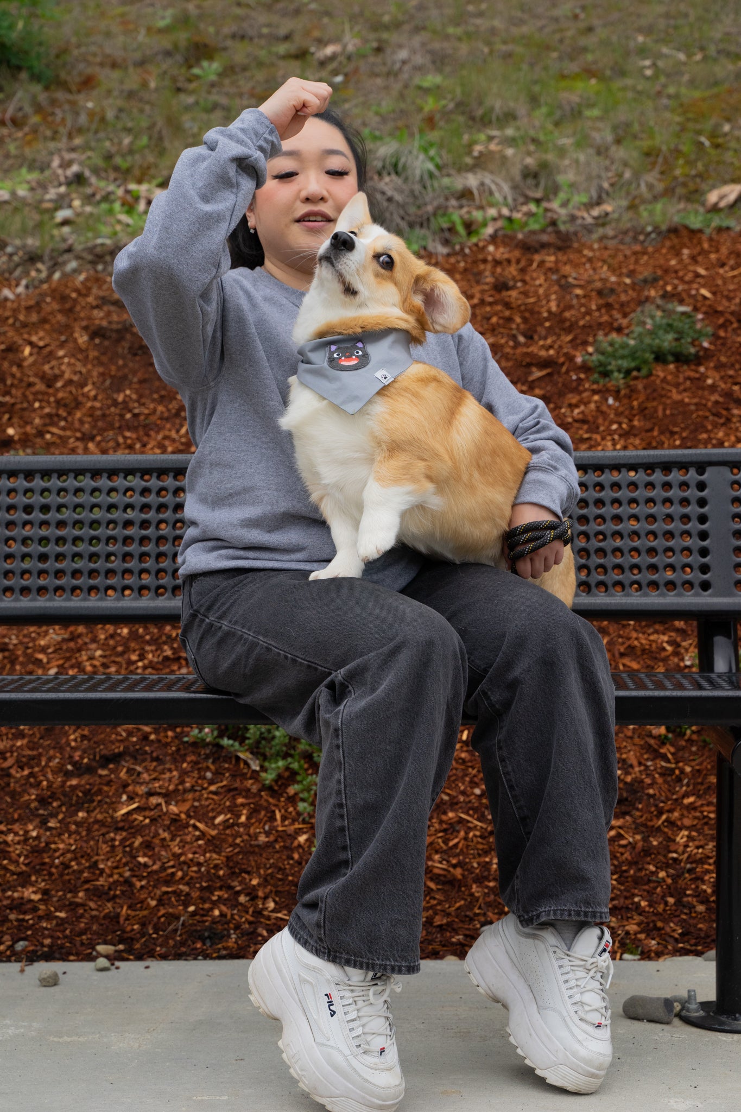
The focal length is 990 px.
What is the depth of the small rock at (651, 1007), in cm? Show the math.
Edge pixels: (622, 1006), (674, 1011)
Physical span ≈ 10.8 cm
Apparent span = √((674 - 622)² + (1011 - 1006)²) = 52 px
Depth = focal length × physical span / apparent span = 990 × 10.8 / 52 = 205.6 cm
